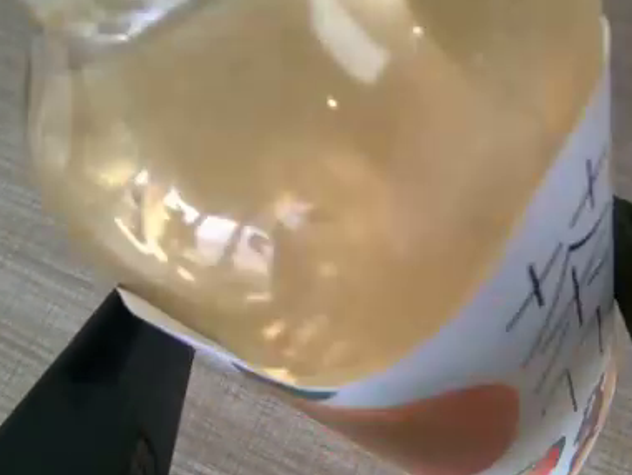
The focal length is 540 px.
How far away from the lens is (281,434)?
0.532ft

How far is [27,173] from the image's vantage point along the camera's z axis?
0.20 m

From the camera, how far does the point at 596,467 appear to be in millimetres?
154

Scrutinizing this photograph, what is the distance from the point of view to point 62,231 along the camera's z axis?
7.46 inches

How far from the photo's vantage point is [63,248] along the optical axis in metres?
0.19

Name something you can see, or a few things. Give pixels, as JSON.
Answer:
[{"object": "label", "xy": [558, 329]}]

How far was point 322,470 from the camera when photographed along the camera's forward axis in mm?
157

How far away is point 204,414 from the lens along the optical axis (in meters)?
0.17

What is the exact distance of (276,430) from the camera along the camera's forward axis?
0.16 m
